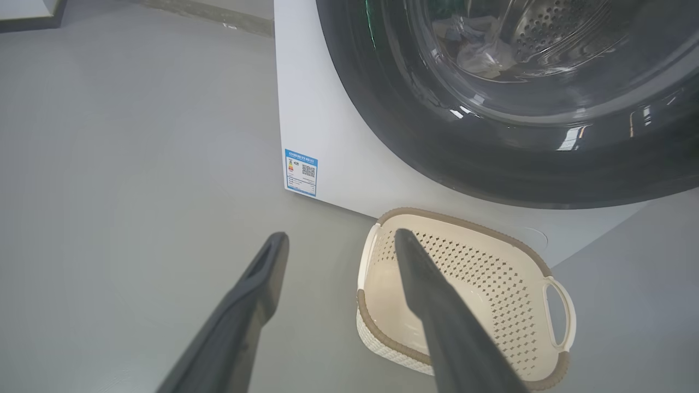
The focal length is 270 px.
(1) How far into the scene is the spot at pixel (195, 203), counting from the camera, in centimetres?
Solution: Roughly 53.6 centimetres
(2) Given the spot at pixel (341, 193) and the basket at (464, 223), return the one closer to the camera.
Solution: The basket at (464, 223)
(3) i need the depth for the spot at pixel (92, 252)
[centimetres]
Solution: Roughly 44.3 centimetres
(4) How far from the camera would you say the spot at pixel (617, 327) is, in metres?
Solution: Roughly 0.479 metres
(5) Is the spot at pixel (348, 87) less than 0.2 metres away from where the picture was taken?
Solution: Nope
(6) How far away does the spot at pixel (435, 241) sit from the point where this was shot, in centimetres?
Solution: Roughly 46.1 centimetres
